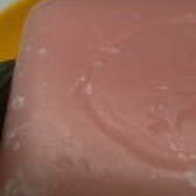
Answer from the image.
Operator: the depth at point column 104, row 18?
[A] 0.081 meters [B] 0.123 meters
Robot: A
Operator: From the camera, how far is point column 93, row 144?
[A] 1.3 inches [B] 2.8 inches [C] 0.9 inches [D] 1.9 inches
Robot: B
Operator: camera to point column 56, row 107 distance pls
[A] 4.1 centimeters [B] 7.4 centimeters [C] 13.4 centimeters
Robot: B
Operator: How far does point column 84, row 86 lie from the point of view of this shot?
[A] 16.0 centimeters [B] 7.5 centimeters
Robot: B
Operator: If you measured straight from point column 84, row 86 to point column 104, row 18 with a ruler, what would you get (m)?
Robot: 0.016 meters
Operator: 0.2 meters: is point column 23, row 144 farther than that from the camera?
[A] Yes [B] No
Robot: B
